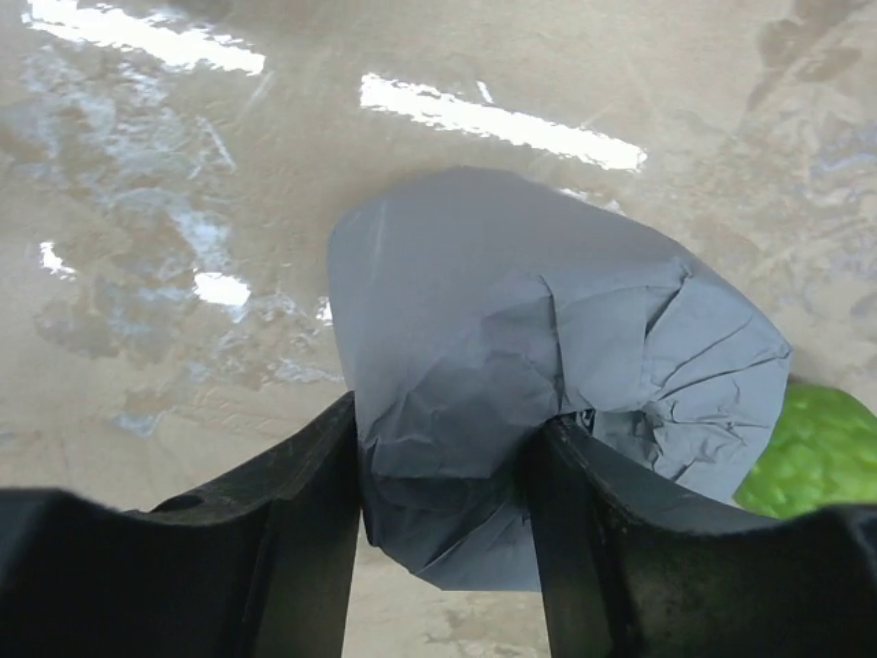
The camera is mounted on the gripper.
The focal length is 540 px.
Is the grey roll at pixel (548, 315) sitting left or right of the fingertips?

That's right.

